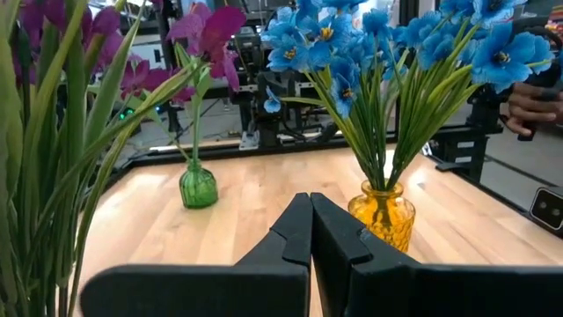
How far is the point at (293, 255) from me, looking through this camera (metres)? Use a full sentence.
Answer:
The depth of the point at (293, 255) is 0.062 m.
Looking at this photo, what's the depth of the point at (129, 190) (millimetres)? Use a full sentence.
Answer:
The point at (129, 190) appears at a camera distance of 612 mm.
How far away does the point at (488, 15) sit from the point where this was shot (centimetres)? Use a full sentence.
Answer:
The point at (488, 15) appears at a camera distance of 17.6 cm.
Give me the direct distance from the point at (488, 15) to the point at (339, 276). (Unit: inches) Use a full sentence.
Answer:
The distance separating the point at (488, 15) and the point at (339, 276) is roughly 7.8 in.
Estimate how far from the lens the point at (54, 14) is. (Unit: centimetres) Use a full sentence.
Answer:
Looking through the camera, the point at (54, 14) is about 10.7 cm away.
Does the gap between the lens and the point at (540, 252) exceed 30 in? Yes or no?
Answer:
No
